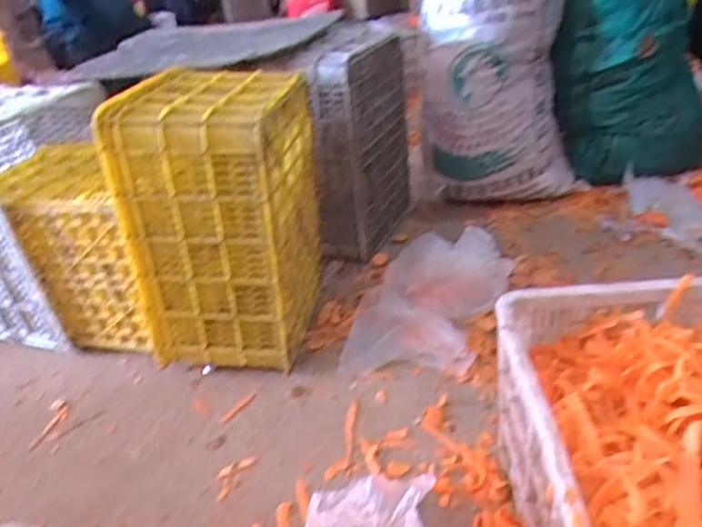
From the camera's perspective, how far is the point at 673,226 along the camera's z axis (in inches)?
54.61

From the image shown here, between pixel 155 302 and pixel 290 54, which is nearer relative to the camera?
pixel 155 302

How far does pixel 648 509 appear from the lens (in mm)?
591

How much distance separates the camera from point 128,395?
1124 mm

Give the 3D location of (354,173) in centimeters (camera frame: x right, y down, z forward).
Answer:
(0.8, -21.3, 135.8)

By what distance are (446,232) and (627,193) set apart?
1.589ft

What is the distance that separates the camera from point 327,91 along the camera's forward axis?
4.155 ft

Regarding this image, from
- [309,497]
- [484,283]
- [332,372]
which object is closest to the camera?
[309,497]

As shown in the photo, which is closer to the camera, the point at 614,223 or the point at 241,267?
the point at 241,267

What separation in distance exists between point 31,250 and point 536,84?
4.159ft

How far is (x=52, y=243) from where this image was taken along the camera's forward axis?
1.096 metres

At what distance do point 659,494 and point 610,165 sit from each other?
3.963 feet

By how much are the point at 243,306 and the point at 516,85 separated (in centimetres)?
93.8

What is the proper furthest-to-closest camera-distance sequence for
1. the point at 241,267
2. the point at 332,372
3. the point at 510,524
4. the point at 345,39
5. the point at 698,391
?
1. the point at 345,39
2. the point at 332,372
3. the point at 241,267
4. the point at 510,524
5. the point at 698,391

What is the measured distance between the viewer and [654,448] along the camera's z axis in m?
0.626

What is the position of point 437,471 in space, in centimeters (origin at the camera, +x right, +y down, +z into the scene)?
(13.2, 31.5, 87.4)

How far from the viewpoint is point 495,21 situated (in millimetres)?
1413

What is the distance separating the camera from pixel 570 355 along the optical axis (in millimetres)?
840

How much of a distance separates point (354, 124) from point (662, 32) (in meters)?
0.816

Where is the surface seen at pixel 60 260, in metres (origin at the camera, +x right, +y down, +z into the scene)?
(-0.562, -0.006, 1.114)

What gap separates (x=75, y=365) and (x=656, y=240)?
1350 millimetres

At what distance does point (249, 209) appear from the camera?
3.120 feet

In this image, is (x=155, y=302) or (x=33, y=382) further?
(x=33, y=382)
